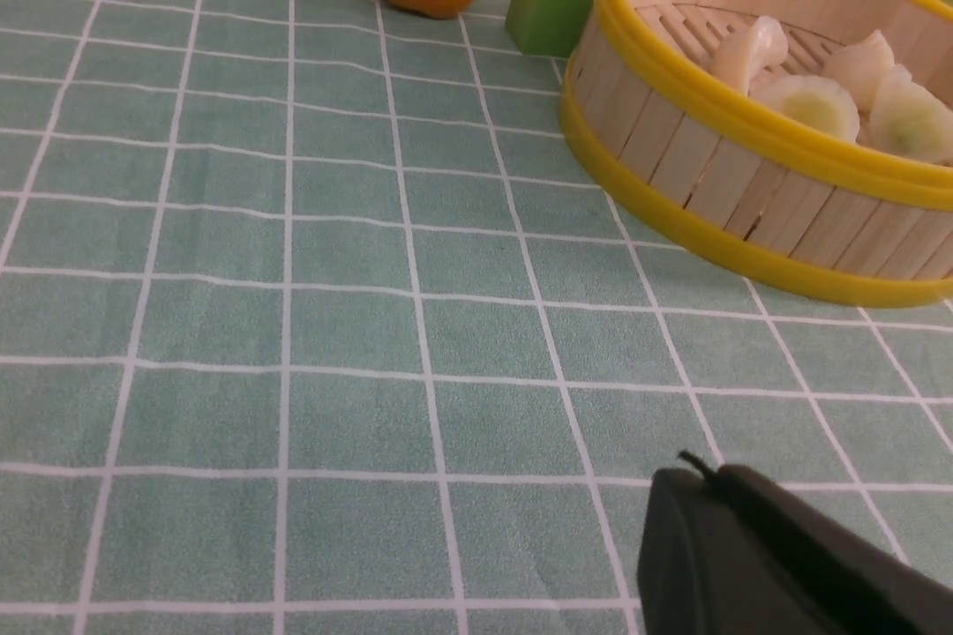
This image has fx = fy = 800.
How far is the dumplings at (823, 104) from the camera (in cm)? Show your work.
True size ≈ 4.0 cm
Edges: (772, 81), (858, 121)
Size in the image = √((858 - 772)² + (121 - 81)²) = 95 px
Distance from the camera = focal length × true size / size in the image = 800 × 4.0 / 95 = 33.7 cm
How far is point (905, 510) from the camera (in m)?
0.27
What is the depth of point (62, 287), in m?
0.27
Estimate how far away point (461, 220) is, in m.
0.33
